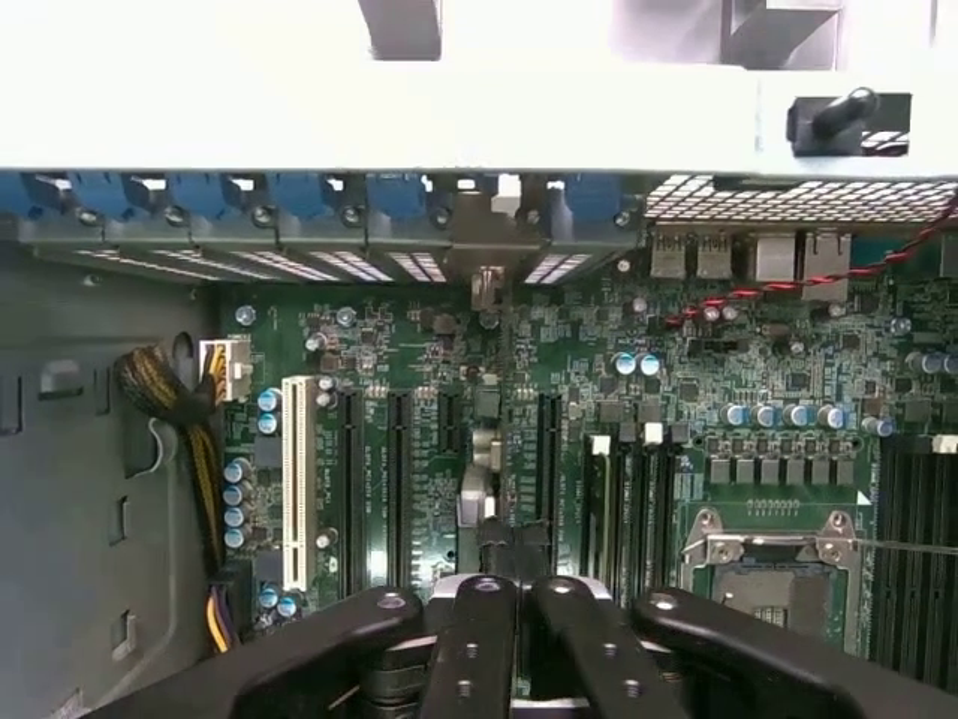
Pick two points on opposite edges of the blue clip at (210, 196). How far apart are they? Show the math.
Real size ≈ 1.4 cm
Endpoints: (171, 196), (241, 196)
Size in the image = 241 - 171 = 70 px
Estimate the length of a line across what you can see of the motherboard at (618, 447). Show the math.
Real size ≈ 29.8 cm
Endpoints: (226, 424), (946, 468)
Size in the image = √((946 - 226)² + (468 - 424)²) = 721 px
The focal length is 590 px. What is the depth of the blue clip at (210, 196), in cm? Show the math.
Distance from the camera = focal length · real size / size in the image = 590 · 1.4 / 70 = 11.8 cm
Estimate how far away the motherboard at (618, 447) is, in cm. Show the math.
Distance from the camera = focal length · real size / size in the image = 590 · 29.8 / 721 = 24.4 cm
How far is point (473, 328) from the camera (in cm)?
24.2
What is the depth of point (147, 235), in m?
0.13
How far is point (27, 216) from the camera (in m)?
0.13
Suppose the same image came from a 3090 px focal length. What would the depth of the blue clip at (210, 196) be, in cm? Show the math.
Distance from the camera = focal length · real size / size in the image = 3090 · 1.4 / 70 = 61.8 cm
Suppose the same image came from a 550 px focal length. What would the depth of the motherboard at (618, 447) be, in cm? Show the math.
Distance from the camera = focal length · real size / size in the image = 550 · 29.8 / 721 = 22.7 cm
